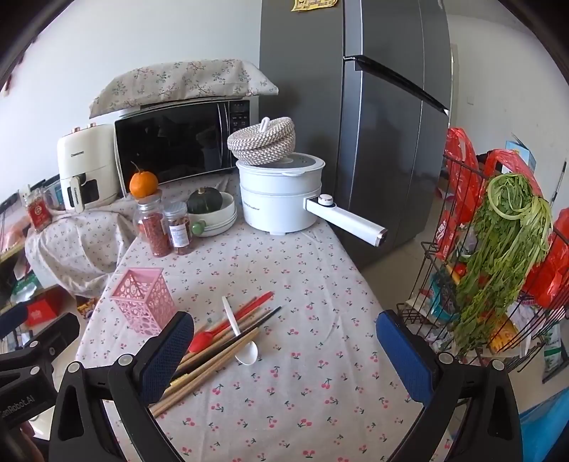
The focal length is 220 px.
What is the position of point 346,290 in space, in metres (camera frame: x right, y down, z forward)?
(0.120, 0.080, 0.422)

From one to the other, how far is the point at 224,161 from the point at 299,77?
414 millimetres

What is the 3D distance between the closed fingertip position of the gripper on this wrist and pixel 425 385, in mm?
89

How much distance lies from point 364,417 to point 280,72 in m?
1.04

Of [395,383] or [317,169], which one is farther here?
[317,169]

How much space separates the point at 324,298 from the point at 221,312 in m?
0.19

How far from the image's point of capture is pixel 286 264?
0.49m

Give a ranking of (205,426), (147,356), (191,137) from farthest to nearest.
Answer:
(191,137)
(205,426)
(147,356)

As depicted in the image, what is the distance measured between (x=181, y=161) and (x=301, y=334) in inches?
24.22

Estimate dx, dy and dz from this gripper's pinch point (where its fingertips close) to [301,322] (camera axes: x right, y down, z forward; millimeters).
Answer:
(25, 87, 229)

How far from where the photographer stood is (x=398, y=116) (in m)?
0.58

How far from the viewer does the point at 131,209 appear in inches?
23.21

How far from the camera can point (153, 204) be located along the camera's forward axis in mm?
416

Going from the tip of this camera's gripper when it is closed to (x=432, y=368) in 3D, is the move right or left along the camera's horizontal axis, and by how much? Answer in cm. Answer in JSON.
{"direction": "right", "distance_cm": 5.2}

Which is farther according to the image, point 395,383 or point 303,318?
point 303,318

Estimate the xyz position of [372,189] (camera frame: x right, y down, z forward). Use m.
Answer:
(0.294, -0.206, 0.682)

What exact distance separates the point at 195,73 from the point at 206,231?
484mm

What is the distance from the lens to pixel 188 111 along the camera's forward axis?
52.2 cm

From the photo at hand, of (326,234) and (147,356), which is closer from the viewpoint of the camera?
(147,356)

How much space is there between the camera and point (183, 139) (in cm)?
56.7

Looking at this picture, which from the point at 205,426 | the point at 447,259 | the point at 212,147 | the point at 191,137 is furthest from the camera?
the point at 212,147

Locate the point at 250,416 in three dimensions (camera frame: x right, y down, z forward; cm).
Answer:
(-4.6, 21.5, 22.0)

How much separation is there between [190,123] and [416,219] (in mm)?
1139

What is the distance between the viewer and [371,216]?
756mm

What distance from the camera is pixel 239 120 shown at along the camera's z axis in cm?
62.3

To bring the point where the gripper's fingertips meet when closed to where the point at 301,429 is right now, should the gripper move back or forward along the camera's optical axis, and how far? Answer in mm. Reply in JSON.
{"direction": "forward", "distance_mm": 74}

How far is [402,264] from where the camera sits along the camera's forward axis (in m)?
0.98
